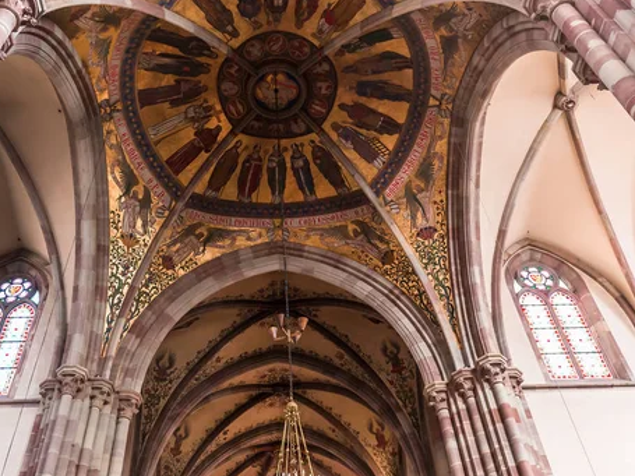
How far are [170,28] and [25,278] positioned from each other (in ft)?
20.3

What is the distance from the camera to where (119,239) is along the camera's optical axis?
11.9 m

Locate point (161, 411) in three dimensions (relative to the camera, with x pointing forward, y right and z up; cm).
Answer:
(1518, -384, -424)

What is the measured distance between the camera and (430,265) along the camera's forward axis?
498 inches

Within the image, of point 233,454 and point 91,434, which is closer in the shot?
point 91,434

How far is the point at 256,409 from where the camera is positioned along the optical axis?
63.7ft

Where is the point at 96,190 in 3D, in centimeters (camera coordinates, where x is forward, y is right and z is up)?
(1156, -416, 89)

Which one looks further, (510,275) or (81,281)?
(510,275)

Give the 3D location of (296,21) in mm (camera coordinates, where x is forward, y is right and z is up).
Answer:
(11291, -384, 3931)

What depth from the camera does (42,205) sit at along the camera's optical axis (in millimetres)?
12112

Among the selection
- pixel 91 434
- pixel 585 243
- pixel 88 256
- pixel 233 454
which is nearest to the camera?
pixel 91 434

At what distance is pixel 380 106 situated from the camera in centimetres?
1241

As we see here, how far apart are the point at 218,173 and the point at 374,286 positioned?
4.05 m

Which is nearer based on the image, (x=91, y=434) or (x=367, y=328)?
(x=91, y=434)

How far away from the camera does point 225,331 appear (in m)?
15.7

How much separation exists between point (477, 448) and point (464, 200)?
4656 millimetres

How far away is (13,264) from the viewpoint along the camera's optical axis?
13.0 m

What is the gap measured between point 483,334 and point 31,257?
9.35 m

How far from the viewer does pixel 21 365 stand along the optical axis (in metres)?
11.3

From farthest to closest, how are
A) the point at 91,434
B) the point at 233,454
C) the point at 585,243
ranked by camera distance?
the point at 233,454 > the point at 585,243 > the point at 91,434

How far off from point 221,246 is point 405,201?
3964 millimetres

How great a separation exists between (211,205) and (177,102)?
7.58 feet

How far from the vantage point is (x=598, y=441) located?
11.2 meters
